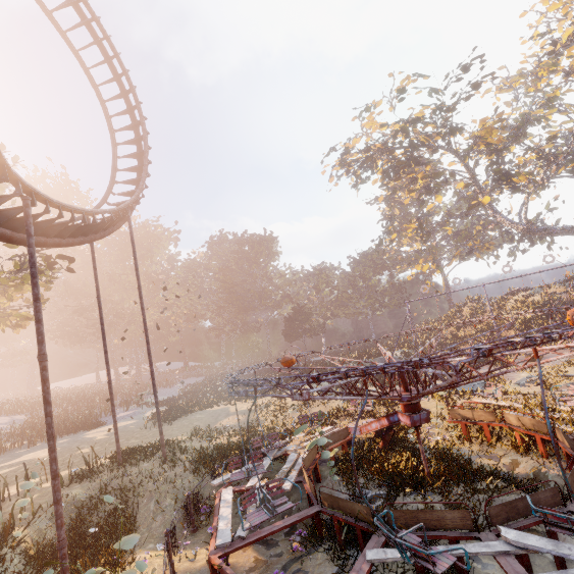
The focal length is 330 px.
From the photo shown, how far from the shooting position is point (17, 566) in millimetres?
8060

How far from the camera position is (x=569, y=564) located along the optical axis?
6.36m

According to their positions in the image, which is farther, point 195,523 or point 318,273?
point 318,273

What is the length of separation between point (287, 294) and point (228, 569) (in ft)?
190

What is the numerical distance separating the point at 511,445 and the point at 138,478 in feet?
43.6

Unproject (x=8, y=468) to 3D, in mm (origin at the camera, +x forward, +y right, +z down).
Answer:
(17628, -15835, 10342)

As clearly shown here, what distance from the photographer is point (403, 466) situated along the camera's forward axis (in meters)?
9.64

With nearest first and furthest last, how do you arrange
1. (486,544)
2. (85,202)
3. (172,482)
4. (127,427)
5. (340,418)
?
(486,544), (172,482), (340,418), (127,427), (85,202)

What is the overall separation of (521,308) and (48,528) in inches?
1485

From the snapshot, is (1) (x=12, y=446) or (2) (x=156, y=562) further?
(1) (x=12, y=446)

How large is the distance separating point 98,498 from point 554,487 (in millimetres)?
13810

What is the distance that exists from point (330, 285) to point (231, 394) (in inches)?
2730

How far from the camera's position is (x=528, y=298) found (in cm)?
3400

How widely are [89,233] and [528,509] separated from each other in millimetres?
15506

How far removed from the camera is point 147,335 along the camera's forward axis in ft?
47.9

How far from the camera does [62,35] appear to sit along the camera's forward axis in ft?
54.2

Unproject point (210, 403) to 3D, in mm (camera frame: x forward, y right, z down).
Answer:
(26283, -6311, 9590)

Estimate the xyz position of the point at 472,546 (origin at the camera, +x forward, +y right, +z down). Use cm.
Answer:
(548, 310, 437)

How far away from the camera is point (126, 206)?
1520 centimetres

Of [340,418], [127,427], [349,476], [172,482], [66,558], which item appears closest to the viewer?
[66,558]

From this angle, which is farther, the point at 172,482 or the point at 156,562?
the point at 172,482

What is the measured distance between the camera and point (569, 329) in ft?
15.9

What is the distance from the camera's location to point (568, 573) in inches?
183
